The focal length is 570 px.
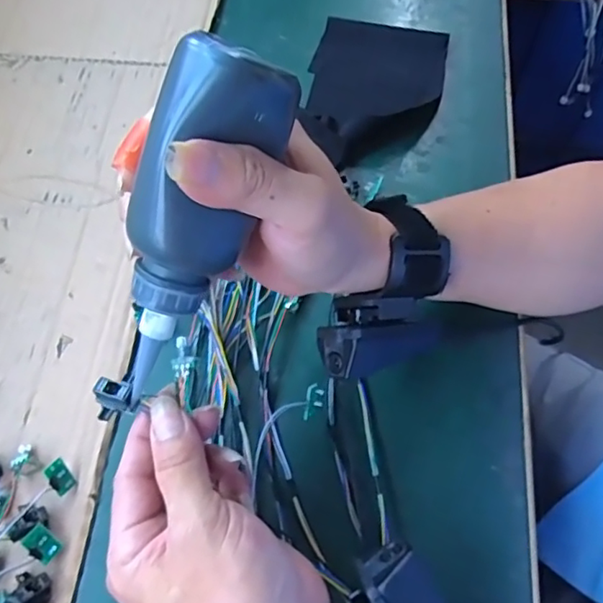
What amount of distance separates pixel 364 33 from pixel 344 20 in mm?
21

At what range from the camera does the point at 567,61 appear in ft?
2.53

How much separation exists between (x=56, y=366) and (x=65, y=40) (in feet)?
0.96

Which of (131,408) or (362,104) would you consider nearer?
(131,408)

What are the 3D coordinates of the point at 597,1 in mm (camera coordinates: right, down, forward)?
(382, -388, 735)

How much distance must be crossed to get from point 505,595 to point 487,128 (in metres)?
0.32

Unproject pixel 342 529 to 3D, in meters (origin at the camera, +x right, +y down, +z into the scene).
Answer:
(0.023, 0.128, 0.319)

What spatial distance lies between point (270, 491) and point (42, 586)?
128 mm

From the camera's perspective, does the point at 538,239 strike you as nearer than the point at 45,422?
Yes

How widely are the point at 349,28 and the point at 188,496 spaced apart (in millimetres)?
402

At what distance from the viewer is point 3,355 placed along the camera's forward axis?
1.194 ft

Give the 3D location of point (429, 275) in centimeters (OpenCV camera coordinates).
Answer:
(6.4, -1.3, 28.4)

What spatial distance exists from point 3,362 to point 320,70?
0.32 m

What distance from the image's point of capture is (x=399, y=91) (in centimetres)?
44.5

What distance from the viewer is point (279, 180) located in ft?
0.69

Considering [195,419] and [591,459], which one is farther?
[591,459]

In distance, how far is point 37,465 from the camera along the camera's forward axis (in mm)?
330

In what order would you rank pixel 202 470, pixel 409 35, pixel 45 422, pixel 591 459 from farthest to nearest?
pixel 409 35
pixel 591 459
pixel 45 422
pixel 202 470

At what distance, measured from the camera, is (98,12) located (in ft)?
1.62

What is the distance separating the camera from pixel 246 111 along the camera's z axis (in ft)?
0.66

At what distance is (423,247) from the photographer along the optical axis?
0.28m

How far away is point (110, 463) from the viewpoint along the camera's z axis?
33.8 centimetres

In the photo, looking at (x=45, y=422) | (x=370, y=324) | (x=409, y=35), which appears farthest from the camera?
(x=409, y=35)
